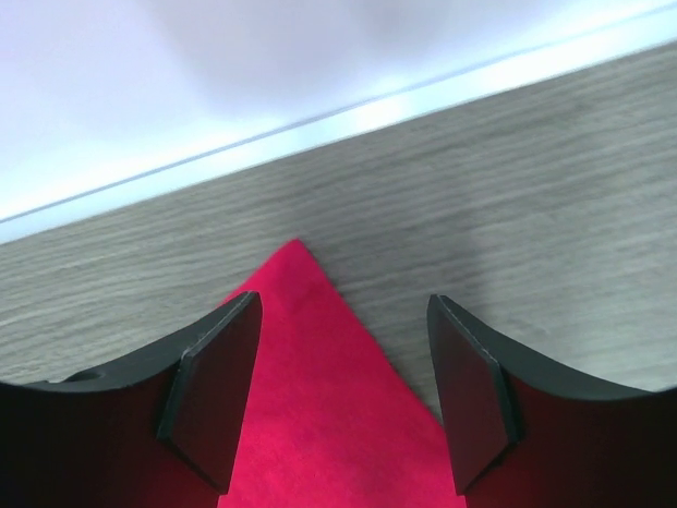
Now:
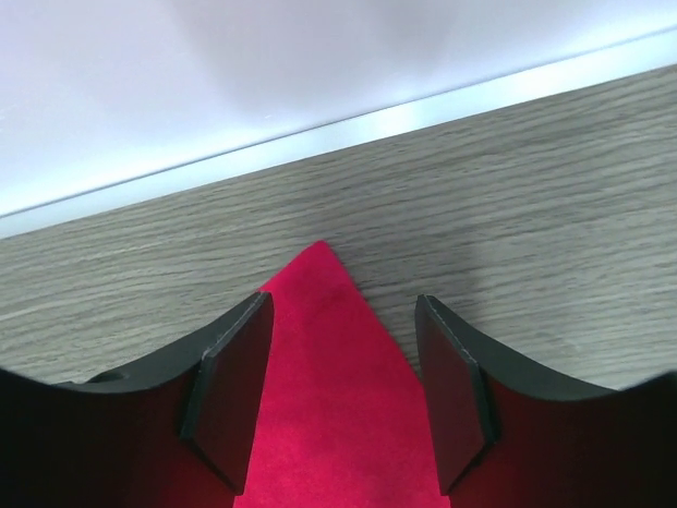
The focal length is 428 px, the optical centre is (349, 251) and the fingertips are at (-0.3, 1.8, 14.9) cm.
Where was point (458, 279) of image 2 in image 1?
[431, 271]
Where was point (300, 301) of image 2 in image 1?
[276, 299]
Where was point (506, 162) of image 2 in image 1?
[471, 156]
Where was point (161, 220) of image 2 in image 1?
[138, 226]
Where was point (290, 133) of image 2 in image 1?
[264, 135]
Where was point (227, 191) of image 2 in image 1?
[202, 194]
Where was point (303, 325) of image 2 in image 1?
[280, 323]
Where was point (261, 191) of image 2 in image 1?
[235, 193]
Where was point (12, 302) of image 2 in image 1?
out of view
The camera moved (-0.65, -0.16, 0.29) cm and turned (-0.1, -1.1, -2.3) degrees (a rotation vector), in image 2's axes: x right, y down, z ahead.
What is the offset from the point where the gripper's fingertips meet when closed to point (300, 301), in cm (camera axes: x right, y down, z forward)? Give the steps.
Match in image 1: (276, 299)
Lens distortion: small
With the camera's turn undone = (276, 299) rotated by (0.1, 1.1, 2.3) degrees = (283, 295)
Parallax in x = 283 - 300 = -17 px
Pixels from centre = 283 - 349 = -66 px
Depth = (focal length * move right - pixels from centre * move ahead) / parallax = (428 * (-0.65) - (-66) * 0.29) / (-17) = (-278.2 - (-19.14)) / (-17) = -259.06 / (-17) = 15.2 cm
Right of the camera = (x - centre x) * depth / focal length = (300 - 349) * 15.2 / 428 = -1.7 cm
Down from the camera = (y - centre y) * depth / focal length = (301 - 251) * 15.2 / 428 = 1.8 cm
From the fingertips = (right, down, depth) - fingertips = (-1.7, 1.8, 15.2) - (-0.3, 1.8, 14.9) = (-1.4, 0.0, 0.3) cm
Is that point where the fingertips would close? yes
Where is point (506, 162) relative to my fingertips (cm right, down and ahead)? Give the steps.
Match in image 1: (471, 156)
Lens distortion: small
With the camera's turn undone = (471, 156) rotated by (0.1, 1.1, 2.3) degrees = (484, 160)
Parallax in x = 484 - 506 = -22 px
Pixels from centre = 484 - 349 = 135 px
Depth = (focal length * move right - pixels from centre * move ahead) / parallax = (428 * (-0.65) - 135 * 0.29) / (-22) = (-278.2 - 39.15) / (-22) = -317.35 / (-22) = 14.4 cm
Right of the camera = (x - centre x) * depth / focal length = (506 - 349) * 14.4 / 428 = 5.3 cm
Down from the camera = (y - centre y) * depth / focal length = (162 - 251) * 14.4 / 428 = -3.0 cm
From the fingertips = (right, down, depth) - fingertips = (5.3, -3.0, 14.4) - (-0.3, 1.8, 14.9) = (5.6, -4.8, -0.5) cm
Is that point where the fingertips would close? no
